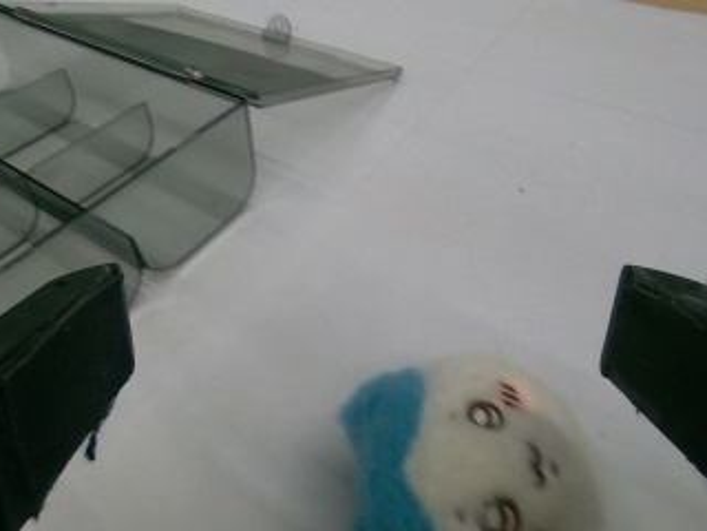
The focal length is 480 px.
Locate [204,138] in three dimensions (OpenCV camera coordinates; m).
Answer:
(-0.050, -0.042, 0.158)

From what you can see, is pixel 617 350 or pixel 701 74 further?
pixel 701 74

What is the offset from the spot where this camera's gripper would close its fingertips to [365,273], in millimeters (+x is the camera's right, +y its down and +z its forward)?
(2, -4, 62)

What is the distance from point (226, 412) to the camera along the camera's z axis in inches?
5.41

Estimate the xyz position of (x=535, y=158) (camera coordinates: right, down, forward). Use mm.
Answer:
(83, -49, 224)

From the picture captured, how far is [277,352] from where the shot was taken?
0.496 feet

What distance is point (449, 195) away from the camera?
0.673ft

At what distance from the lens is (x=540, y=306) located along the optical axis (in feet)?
0.549

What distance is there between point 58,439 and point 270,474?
0.239ft

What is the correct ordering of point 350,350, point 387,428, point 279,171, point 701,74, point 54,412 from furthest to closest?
point 701,74 > point 279,171 > point 350,350 > point 387,428 > point 54,412

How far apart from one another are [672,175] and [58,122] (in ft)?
0.965

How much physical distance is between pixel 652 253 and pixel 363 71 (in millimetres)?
175

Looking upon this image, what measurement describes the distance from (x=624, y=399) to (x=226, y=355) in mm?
120

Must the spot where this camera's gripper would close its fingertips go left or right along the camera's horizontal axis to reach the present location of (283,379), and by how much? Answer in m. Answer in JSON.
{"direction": "left", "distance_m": 0.024}

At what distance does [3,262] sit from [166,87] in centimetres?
9.2

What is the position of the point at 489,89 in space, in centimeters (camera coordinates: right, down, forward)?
(7.4, -9.6, 26.6)

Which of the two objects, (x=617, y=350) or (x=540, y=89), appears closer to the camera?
(x=617, y=350)

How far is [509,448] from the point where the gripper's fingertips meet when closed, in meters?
0.044

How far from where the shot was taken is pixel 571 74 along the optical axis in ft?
0.921

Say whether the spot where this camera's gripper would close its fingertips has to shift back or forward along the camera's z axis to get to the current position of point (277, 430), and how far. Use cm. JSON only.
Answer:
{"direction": "forward", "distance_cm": 2.2}

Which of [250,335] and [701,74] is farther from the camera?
[701,74]

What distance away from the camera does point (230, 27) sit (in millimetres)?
314

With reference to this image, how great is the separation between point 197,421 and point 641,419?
0.417 ft

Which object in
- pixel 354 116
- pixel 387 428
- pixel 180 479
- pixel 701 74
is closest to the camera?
pixel 387 428

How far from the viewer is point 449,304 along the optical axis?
166 millimetres

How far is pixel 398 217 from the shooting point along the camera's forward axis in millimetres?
194

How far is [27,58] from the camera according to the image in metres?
0.235
